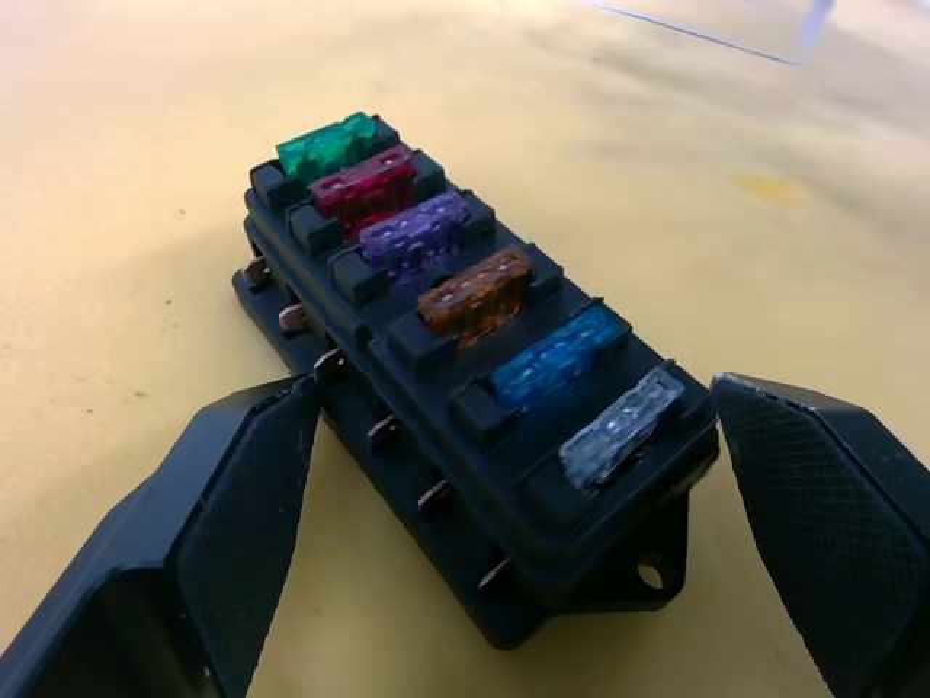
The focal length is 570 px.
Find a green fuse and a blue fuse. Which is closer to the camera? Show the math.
Green fuse: at (334, 146), depth: about 12.1 cm
Blue fuse: at (557, 359), depth: about 9.2 cm
Depths: 9.2 < 12.1
Closer: blue fuse
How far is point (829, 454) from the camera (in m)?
0.070
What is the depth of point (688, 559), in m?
0.098
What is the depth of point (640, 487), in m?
0.084
